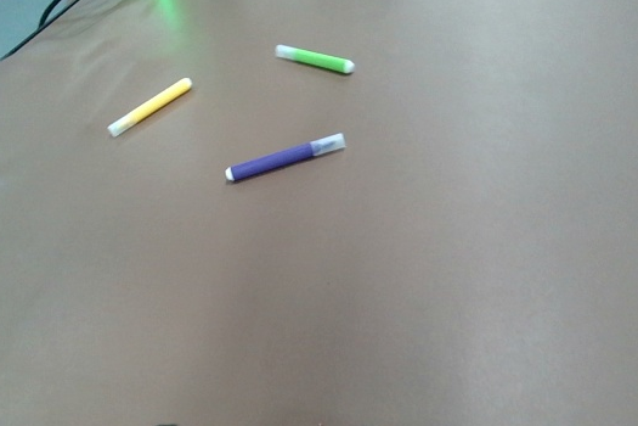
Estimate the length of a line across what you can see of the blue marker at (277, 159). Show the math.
Physical size ≈ 13.2 cm
Edge pixels: (227, 175), (344, 140)
Size in the image = √((344 − 227)² + (175 − 140)²) = 122 px
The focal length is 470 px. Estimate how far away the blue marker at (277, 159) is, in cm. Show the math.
Depth = focal length × physical size / size in the image = 470 × 13.2 / 122 = 50.9 cm
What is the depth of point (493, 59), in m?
0.55
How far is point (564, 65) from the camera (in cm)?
51.2
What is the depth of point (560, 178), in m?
0.42
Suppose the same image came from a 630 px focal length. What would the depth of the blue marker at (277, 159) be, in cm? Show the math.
Depth = focal length × physical size / size in the image = 630 × 13.2 / 122 = 68.2 cm
